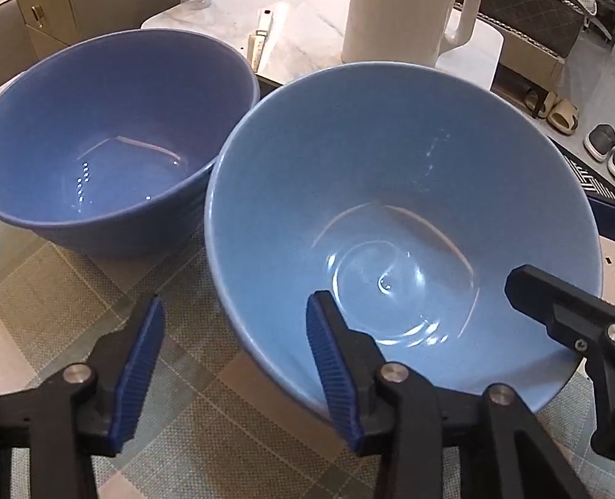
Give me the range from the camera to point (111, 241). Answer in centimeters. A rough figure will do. Close to 15 cm.
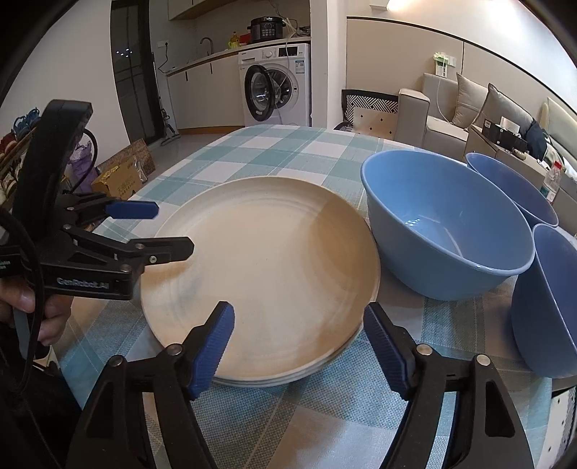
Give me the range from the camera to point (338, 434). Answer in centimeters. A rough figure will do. Close to 10 cm.
